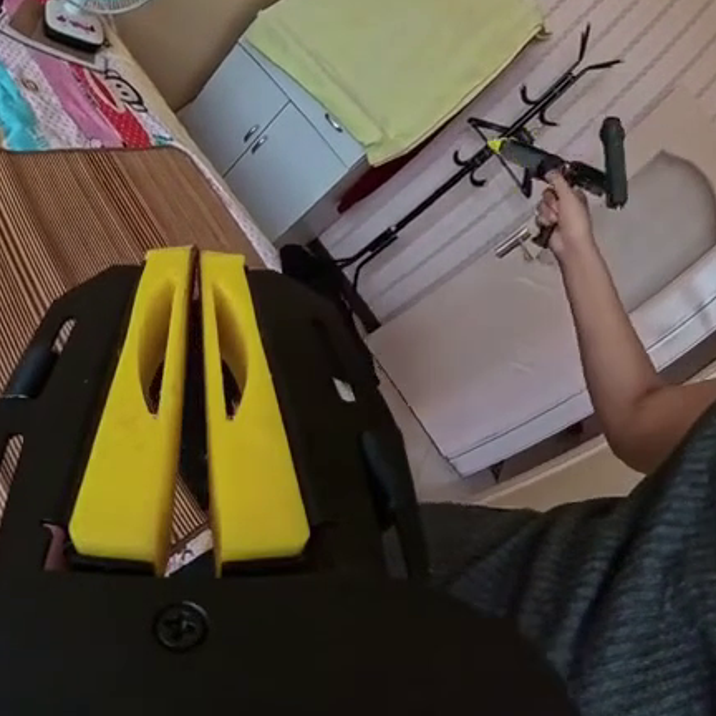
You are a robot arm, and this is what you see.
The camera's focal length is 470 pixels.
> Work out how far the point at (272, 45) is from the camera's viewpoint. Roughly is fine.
73 inches
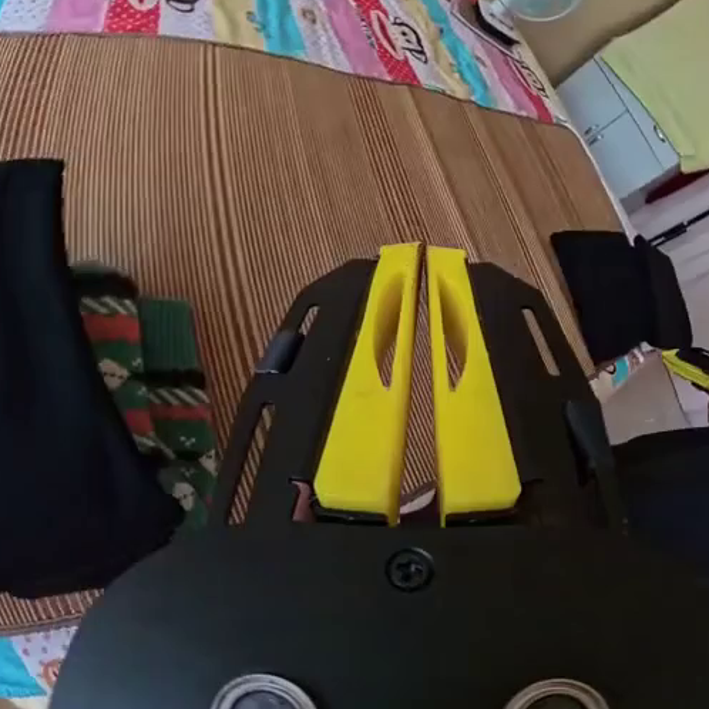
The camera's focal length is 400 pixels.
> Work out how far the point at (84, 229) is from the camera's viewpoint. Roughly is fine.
18 inches
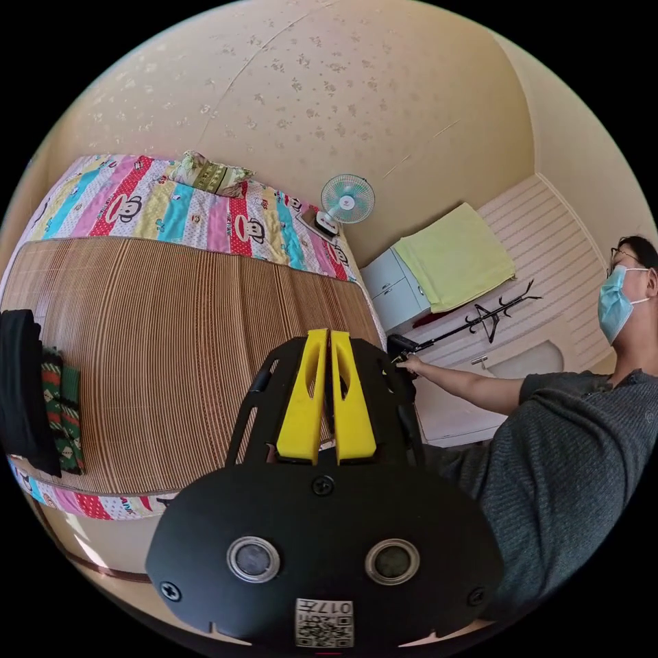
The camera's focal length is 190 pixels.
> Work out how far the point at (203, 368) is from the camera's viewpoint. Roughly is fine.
21 inches
